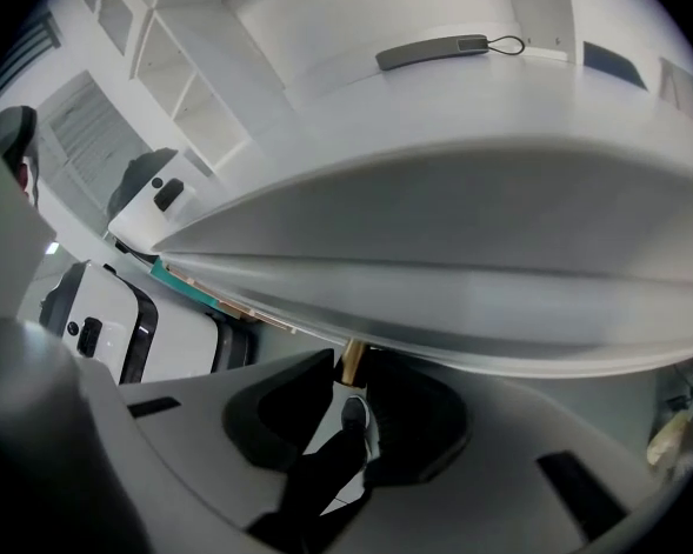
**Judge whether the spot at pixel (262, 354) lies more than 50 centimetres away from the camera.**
yes

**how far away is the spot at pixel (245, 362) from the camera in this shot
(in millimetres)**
924 millimetres

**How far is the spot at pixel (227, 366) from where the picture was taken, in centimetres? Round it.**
82 centimetres

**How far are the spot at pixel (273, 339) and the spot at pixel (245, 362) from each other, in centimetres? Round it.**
24 centimetres

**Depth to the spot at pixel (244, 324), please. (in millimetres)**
1058 millimetres

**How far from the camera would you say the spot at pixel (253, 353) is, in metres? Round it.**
1.00 metres

